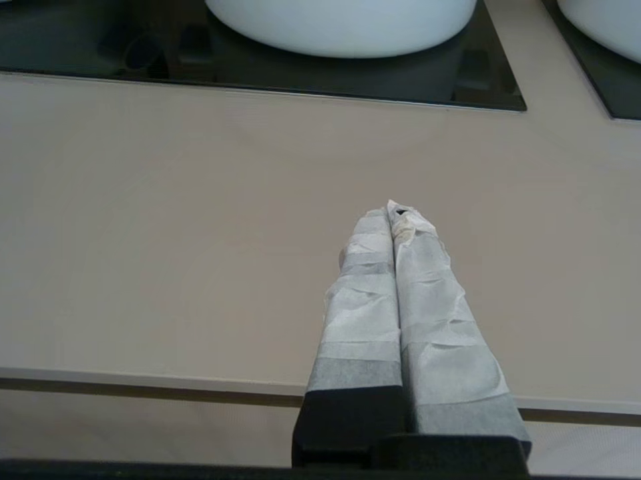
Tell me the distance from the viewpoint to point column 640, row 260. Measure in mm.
276

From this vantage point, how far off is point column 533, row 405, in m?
0.224

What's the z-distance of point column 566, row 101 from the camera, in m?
0.387

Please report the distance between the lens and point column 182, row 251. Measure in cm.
29.0

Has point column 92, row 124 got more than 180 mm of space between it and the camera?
Yes.

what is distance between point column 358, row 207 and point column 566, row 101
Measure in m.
0.244

